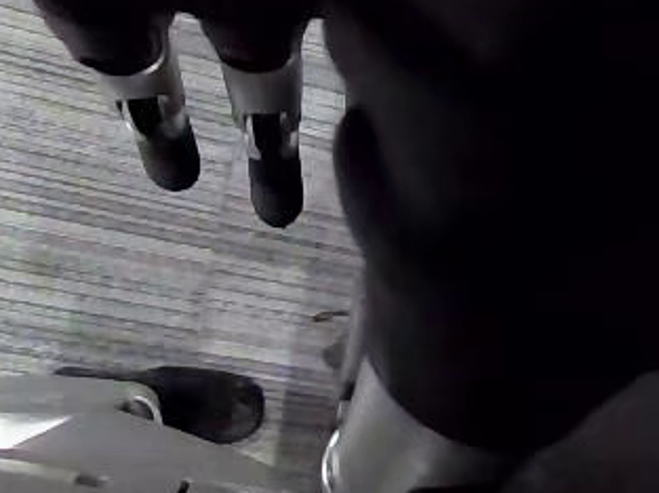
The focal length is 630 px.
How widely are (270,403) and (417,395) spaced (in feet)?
1.71

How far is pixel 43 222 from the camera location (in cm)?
55.9

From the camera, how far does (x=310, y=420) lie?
58.5 centimetres

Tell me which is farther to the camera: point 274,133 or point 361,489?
point 274,133

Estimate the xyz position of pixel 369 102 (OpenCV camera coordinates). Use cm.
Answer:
(0.4, -1.4, 6.5)

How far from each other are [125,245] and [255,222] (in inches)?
4.56

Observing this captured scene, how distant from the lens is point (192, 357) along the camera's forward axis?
0.57 metres

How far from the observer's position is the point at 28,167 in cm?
56.0

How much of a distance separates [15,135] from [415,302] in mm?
569

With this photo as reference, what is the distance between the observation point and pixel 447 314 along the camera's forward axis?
0.233 ft

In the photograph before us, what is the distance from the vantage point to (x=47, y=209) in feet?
1.84

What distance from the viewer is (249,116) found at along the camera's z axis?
0.18m

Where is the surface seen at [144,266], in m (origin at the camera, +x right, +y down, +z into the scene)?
(-0.164, 0.019, 0.570)

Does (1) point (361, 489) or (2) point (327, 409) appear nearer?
(1) point (361, 489)

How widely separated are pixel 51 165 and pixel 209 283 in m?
0.17

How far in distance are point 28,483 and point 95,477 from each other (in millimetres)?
11

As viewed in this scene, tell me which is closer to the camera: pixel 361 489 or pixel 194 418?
pixel 361 489

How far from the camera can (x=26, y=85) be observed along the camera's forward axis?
56.4 centimetres

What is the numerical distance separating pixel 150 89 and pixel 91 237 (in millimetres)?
433

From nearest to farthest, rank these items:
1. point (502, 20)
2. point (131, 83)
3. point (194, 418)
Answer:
1. point (502, 20)
2. point (131, 83)
3. point (194, 418)

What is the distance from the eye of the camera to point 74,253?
0.56m

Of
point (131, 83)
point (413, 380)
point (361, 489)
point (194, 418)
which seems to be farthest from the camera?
point (194, 418)

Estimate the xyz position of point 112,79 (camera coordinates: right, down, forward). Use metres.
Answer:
(-0.051, -0.039, 0.157)
